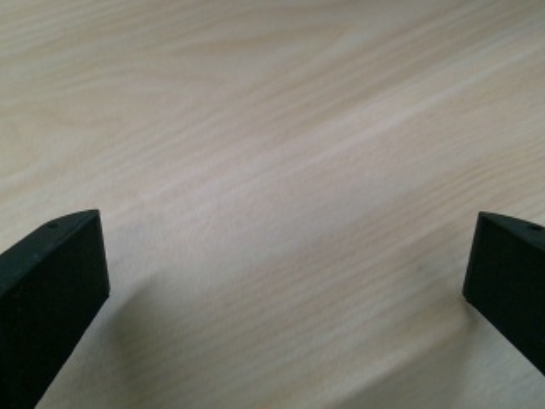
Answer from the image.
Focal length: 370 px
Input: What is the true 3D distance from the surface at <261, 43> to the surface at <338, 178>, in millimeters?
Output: ~90 mm
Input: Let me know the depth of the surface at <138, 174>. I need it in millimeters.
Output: ~153 mm
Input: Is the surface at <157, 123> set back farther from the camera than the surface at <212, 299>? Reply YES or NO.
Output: YES
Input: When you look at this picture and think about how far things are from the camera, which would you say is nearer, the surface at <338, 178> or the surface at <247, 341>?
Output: The surface at <247, 341>
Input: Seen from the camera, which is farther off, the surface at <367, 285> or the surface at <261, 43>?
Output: The surface at <261, 43>
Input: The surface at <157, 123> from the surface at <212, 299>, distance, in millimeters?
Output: ~86 mm
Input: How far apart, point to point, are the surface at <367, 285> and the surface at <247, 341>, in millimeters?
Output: ~46 mm
